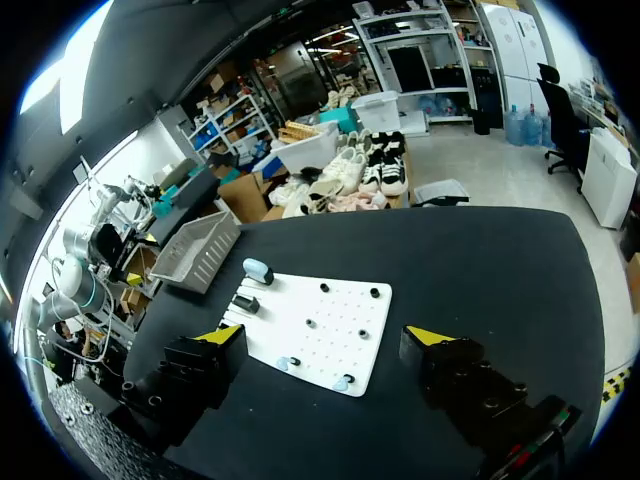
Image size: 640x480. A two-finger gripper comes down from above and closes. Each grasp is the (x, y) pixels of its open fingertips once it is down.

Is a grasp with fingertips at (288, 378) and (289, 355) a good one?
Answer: Yes

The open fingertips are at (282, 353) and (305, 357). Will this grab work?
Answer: No

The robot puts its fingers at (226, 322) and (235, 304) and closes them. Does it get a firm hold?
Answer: No

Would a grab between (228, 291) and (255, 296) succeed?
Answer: No

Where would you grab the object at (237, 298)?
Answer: [[245, 319], [256, 295]]

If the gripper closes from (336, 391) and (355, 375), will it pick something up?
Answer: No

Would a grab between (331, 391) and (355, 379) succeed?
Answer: No

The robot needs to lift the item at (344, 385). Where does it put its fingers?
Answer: [[339, 374], [352, 393]]

